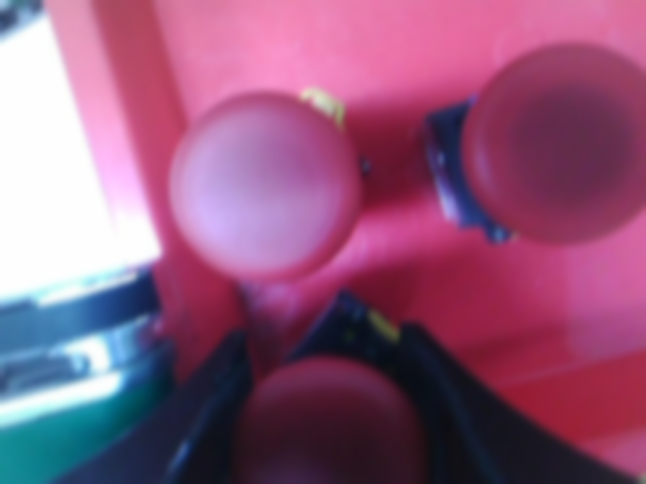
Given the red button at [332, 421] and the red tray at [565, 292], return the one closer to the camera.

The red button

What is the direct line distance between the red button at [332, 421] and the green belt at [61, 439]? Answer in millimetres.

62 mm

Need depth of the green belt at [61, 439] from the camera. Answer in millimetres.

110 mm

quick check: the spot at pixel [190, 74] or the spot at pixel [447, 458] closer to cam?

The spot at pixel [447, 458]

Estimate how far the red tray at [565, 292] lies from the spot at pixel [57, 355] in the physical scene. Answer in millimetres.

154 mm

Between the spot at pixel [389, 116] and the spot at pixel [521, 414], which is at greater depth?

The spot at pixel [389, 116]

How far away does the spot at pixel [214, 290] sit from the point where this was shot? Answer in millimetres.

163 mm

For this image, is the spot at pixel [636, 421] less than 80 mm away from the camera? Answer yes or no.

No

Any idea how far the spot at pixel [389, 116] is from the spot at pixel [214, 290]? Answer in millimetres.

83 mm

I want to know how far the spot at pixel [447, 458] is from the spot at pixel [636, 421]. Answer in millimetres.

104 mm

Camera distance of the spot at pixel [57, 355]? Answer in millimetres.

111 mm

